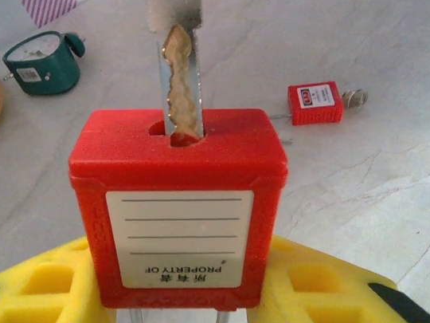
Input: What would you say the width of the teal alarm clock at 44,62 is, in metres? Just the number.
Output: 0.102
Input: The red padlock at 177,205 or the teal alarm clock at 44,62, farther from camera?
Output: teal alarm clock
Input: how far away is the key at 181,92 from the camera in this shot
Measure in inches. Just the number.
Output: 2.3
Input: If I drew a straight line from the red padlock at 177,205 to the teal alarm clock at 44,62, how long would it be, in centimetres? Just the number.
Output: 38.5
